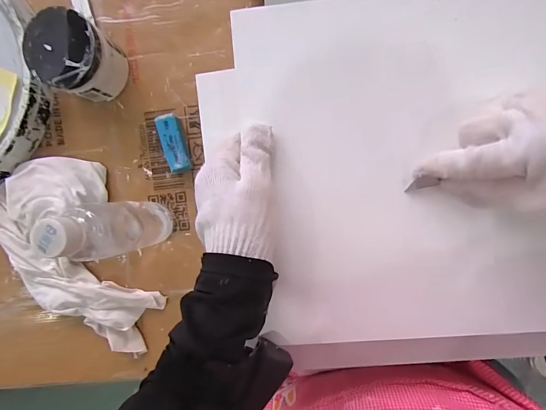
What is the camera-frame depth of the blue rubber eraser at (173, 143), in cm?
43.3
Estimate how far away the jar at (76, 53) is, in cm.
40.6
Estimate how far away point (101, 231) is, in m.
0.326
